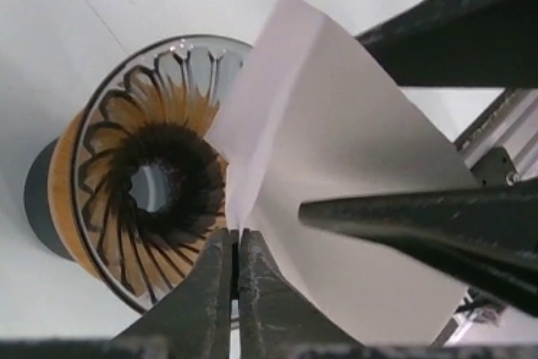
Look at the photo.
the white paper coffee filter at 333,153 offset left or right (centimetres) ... right 2.7
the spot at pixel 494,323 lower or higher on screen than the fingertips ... lower
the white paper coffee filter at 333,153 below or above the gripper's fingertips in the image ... above
